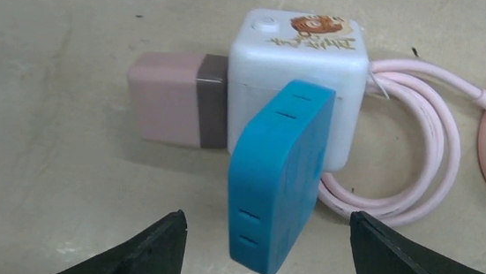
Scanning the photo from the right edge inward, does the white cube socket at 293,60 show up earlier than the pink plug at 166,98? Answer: yes
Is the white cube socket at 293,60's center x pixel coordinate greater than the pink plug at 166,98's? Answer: yes
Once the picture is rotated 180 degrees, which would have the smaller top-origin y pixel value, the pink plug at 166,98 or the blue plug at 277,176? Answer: the blue plug
